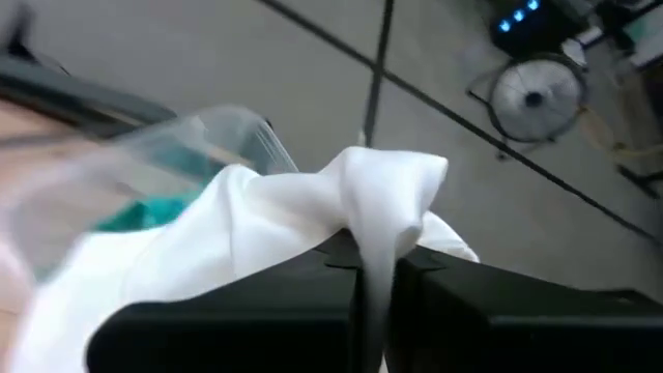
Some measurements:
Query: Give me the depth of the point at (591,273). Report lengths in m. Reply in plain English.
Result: The point at (591,273) sits 2.23 metres from the camera.
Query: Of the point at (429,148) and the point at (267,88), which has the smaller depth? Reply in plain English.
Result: Between the point at (429,148) and the point at (267,88), the one more in the foreground is the point at (267,88).
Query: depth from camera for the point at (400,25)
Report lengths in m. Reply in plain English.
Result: The point at (400,25) sits 2.15 metres from the camera.
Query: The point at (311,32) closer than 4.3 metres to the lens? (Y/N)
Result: Y.
